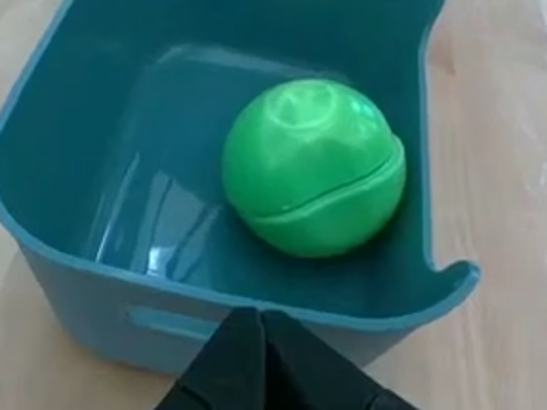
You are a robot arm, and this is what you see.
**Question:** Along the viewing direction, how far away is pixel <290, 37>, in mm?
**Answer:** approx. 237 mm

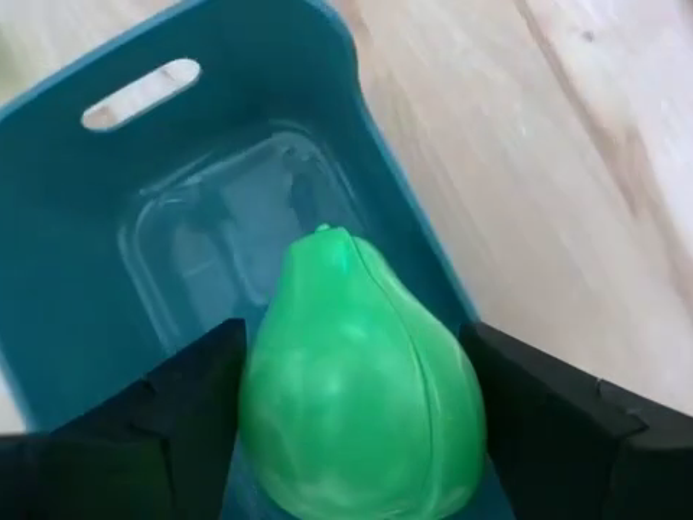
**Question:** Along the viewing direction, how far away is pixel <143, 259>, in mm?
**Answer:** approx. 151 mm

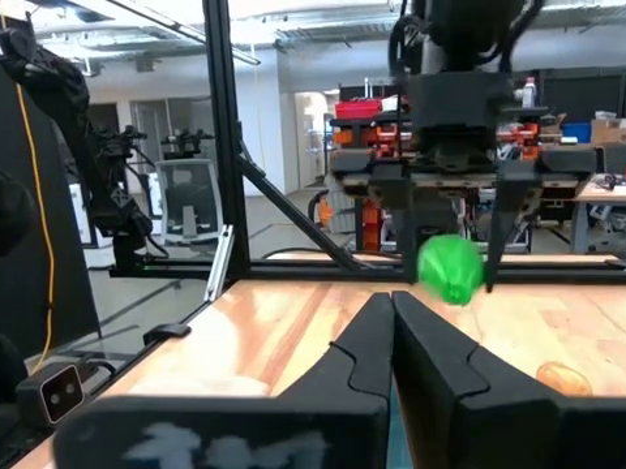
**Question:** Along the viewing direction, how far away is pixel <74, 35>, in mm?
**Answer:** approx. 4740 mm

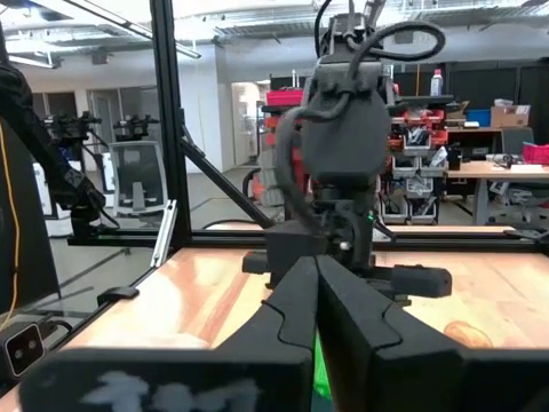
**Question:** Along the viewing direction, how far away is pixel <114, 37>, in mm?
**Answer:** approx. 4521 mm

